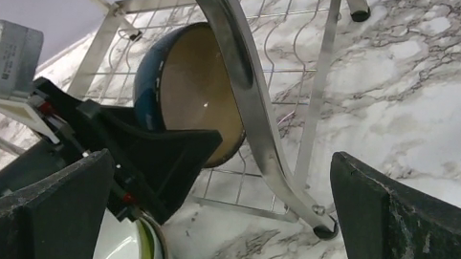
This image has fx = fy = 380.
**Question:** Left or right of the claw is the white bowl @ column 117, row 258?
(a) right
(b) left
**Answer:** (b) left

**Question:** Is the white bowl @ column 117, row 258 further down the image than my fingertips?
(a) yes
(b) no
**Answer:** (a) yes

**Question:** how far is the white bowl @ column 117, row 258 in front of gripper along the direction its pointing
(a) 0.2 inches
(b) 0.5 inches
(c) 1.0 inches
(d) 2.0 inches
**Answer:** (d) 2.0 inches

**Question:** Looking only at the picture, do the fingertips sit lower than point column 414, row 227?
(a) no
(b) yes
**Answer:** (a) no

